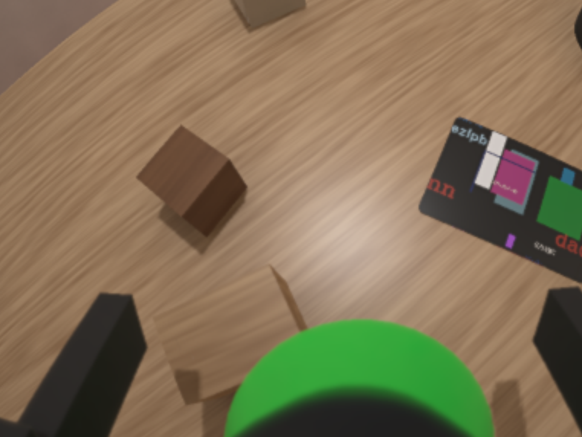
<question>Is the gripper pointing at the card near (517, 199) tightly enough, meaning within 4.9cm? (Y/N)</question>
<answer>N.</answer>
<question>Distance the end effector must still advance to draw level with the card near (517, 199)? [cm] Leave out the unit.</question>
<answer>9.0</answer>
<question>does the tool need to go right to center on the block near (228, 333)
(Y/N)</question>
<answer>N.</answer>
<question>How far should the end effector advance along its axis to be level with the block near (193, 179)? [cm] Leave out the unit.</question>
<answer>8.0</answer>
